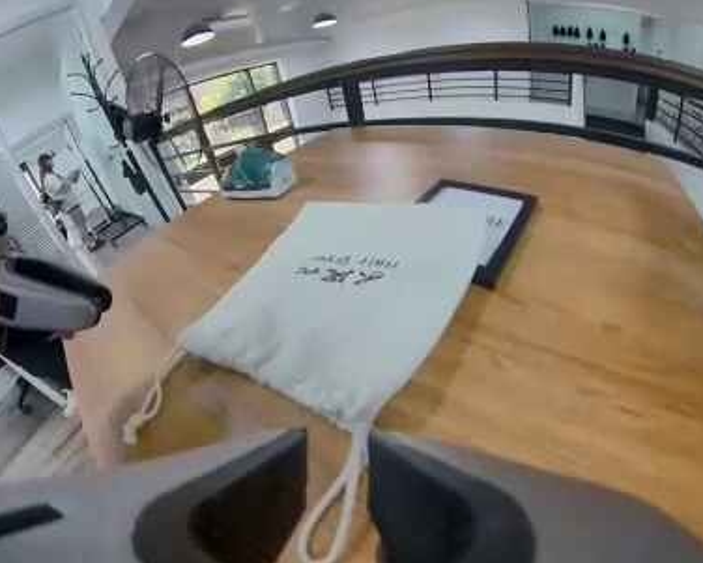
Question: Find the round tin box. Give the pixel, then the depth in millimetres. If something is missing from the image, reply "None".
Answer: None

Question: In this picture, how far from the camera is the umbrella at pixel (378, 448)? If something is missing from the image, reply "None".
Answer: None

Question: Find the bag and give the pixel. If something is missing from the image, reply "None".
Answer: (337, 294)

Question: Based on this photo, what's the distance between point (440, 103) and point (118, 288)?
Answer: 7190 millimeters.

